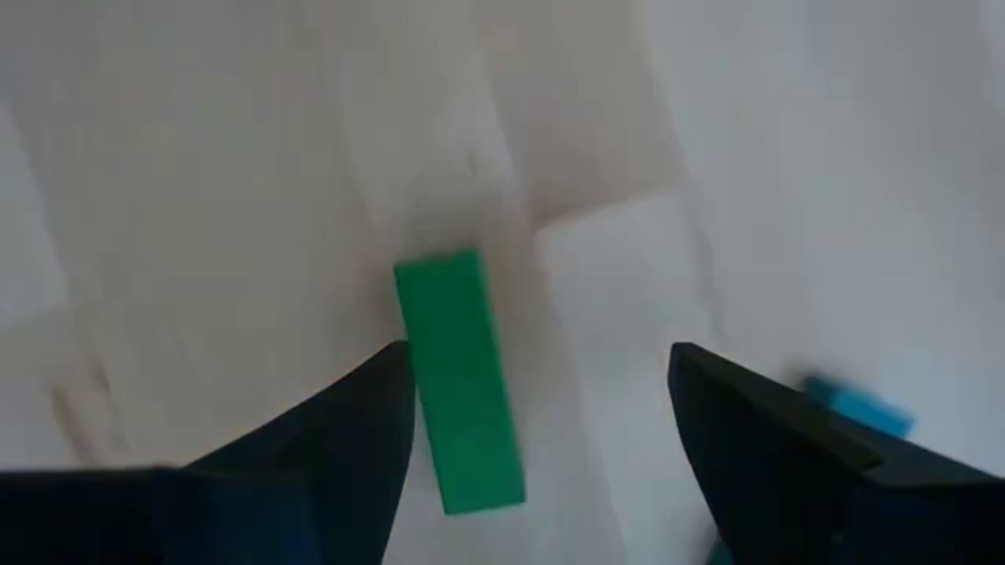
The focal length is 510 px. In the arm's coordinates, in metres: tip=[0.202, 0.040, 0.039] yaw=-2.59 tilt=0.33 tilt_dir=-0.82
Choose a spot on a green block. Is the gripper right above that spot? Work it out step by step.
Green block: pixel (442, 284)
Going straight down, the gripper lands at: (547, 334)
Offset right in the image ≈ -0.029 m
Offset up in the image ≈ 0.016 m
Image right, in the arm's axes = (cos(yaw), sin(yaw)) = (cos(-2.59), sin(-2.59)) = (-0.852, -0.524)
Image up, in the arm's axes = (-sin(yaw), cos(yaw)) = (0.524, -0.852)
Move = offset right × image right + offset up × image up = -0.029 × (-0.852, -0.524) + 0.016 × (0.524, -0.852) = (0.033, 0.002) m
New position = tip + move = (0.202, 0.040) + (0.033, 0.002) = (0.235, 0.042) m
Length of the move = √(0.033² + 0.002²) = 0.033 m
Lined up (within 0.02 m)? 0.033 ≥ 0.02, so no
